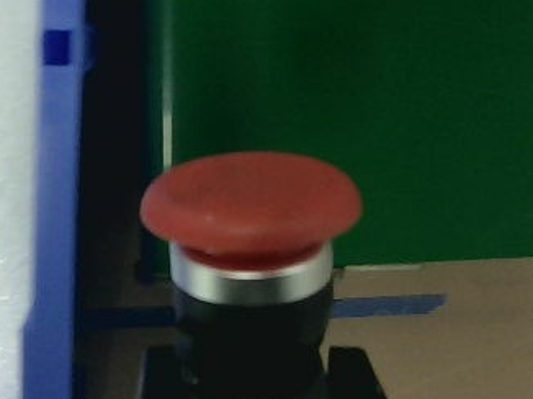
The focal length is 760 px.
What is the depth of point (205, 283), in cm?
12.8
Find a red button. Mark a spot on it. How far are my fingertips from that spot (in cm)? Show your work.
Where the fingertips would meet: pixel (252, 397), depth ≈ 16.0 cm
Red button: pixel (242, 208), depth ≈ 12.7 cm
Ahead = object depth − fingertip depth = 12.7 − 16.0 = -3.3 cm
Right of the fingertips ≈ -0.4 cm
Down from the fingertips ≈ -4.4 cm
Total distance = √(ahead² + right² + down²) = √((-3.3)² + (-0.4)² + (-4.4)²) = 5.5 cm
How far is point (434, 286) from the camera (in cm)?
38.2
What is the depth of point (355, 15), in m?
0.29
